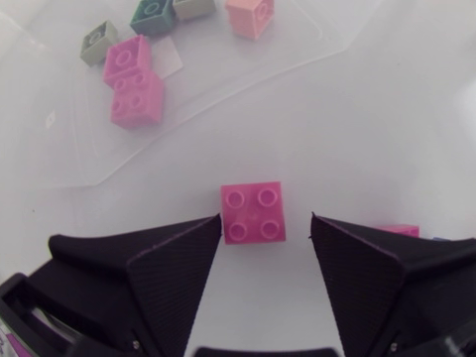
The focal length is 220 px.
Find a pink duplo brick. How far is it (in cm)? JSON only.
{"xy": [251, 201], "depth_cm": 11.0}
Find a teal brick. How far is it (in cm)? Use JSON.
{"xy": [154, 15], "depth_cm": 13.1}
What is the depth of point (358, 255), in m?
0.060
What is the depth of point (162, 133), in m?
0.138
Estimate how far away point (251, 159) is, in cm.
13.4
